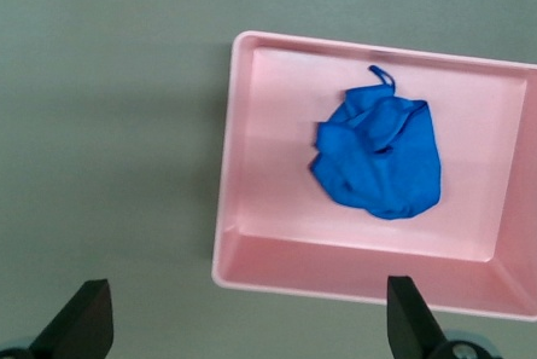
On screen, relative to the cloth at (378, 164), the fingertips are lower.
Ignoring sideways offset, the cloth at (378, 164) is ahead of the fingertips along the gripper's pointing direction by 0.306 metres.
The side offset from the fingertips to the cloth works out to 0.112 metres right.
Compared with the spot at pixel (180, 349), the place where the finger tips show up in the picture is higher.
